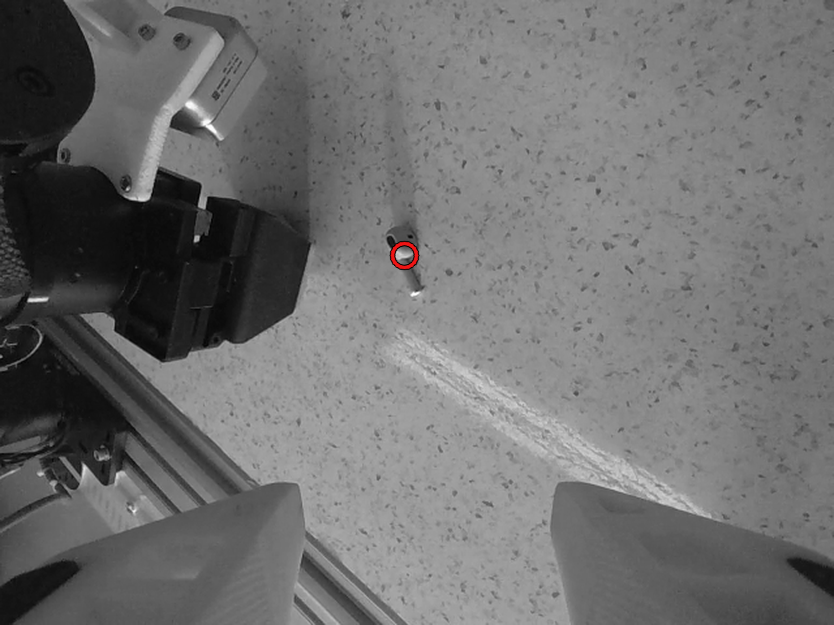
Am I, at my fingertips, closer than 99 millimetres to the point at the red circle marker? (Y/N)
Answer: N
